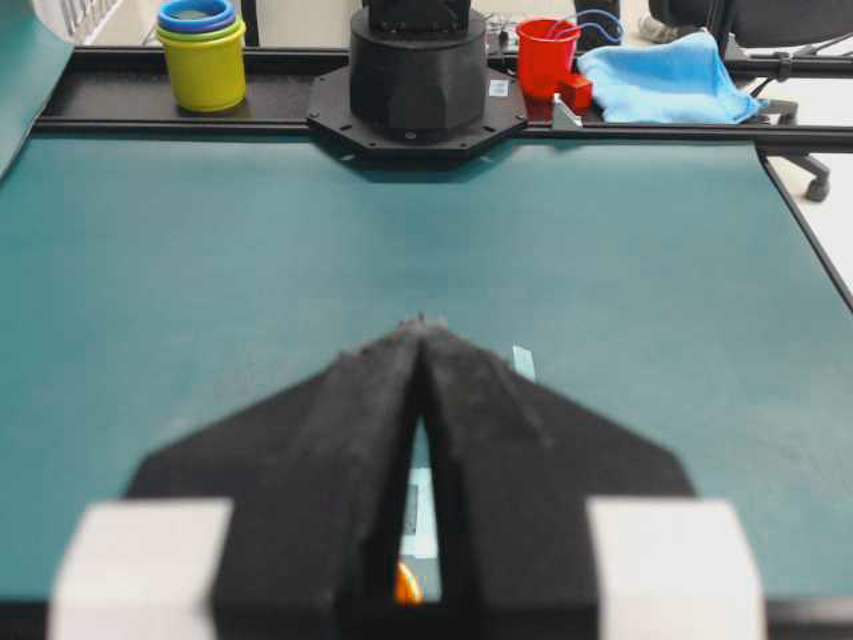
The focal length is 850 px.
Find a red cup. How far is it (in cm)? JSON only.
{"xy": [547, 55], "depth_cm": 79.2}
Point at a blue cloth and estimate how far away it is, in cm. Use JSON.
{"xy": [668, 79], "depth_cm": 86.0}
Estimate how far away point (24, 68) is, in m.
0.773
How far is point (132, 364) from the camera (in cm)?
52.2
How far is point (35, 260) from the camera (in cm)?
61.5
